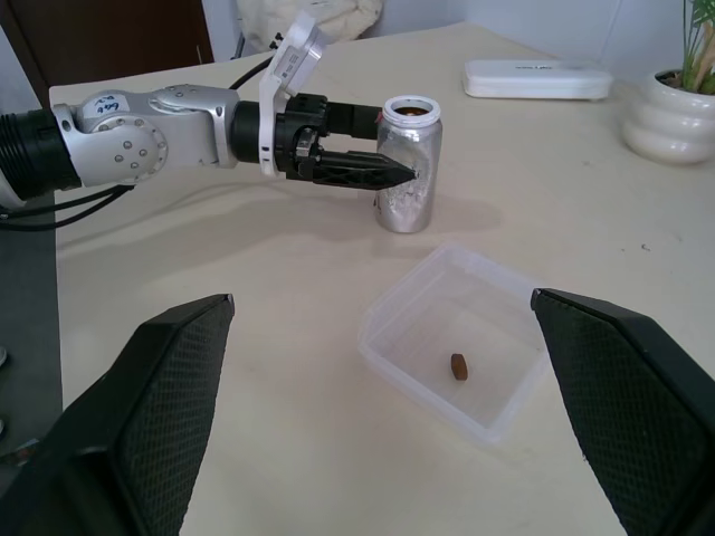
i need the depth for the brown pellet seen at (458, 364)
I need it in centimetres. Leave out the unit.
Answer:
28.3
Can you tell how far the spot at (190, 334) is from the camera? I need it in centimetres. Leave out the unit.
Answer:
7.8
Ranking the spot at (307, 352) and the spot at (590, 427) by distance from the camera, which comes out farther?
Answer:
spot at (307, 352)
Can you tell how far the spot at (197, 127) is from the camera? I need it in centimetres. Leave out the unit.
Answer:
31.5
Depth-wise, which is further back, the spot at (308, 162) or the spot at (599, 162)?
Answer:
spot at (599, 162)
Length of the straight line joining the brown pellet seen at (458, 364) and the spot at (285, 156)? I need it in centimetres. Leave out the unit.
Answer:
18.8
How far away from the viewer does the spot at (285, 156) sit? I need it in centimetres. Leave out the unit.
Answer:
32.2
